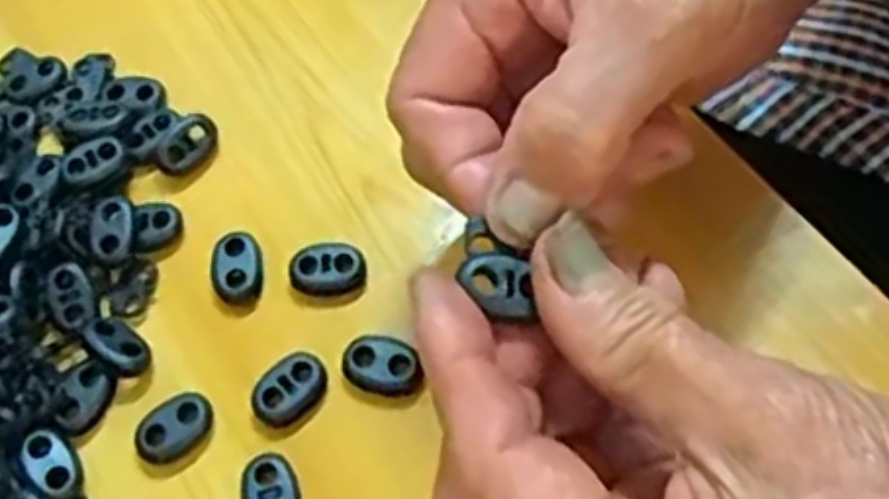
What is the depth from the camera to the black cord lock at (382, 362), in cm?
30.5
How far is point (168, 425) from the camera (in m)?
0.301
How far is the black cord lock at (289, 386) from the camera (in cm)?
30.4
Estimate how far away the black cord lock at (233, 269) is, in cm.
32.7
